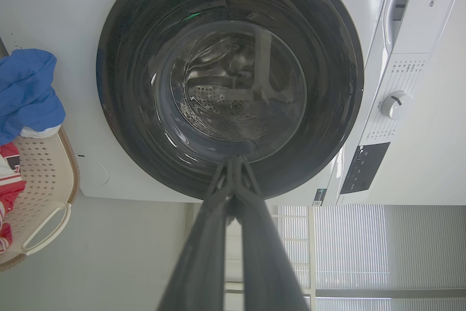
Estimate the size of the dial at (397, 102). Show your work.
Physical size ≈ 5.8 cm
Opposite edges: (388, 117), (405, 92)
Size in the image = √((405 − 388)² + (117 − 92)²) = 30 px
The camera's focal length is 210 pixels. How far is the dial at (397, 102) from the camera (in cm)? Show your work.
Distance = focal length × physical size / size in the image = 210 × 5.8 / 30 = 40.6 cm
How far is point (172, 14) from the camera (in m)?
0.34
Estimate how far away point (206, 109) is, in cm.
49.8
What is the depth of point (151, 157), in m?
0.48
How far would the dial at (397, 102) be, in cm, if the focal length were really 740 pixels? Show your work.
Distance = focal length × physical size / size in the image = 740 × 5.8 / 30 = 143.1 cm
